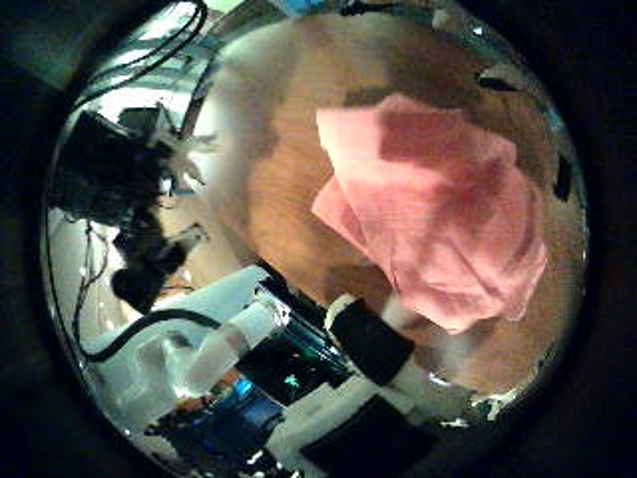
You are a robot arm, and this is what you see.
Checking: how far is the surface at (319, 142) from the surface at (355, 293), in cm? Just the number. 22.9
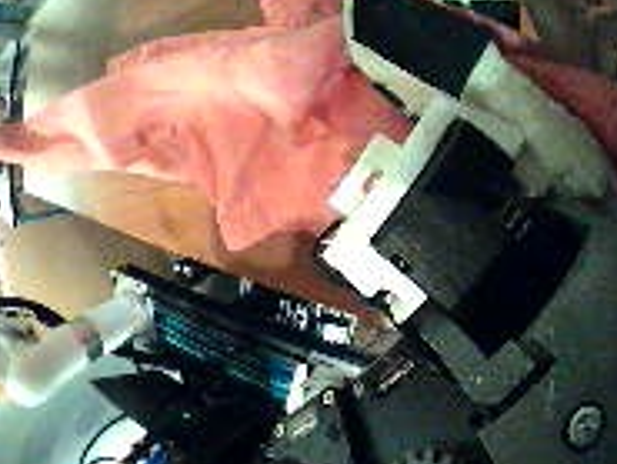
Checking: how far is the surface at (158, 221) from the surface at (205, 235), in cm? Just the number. 9.0
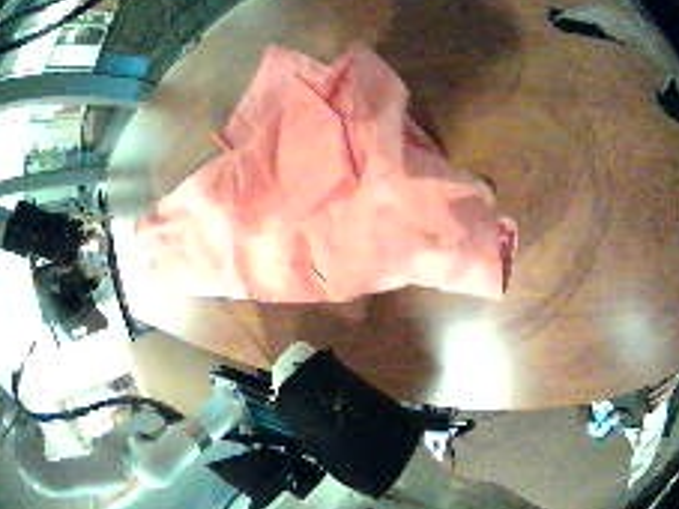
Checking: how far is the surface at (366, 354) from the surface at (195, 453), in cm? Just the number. 49.4
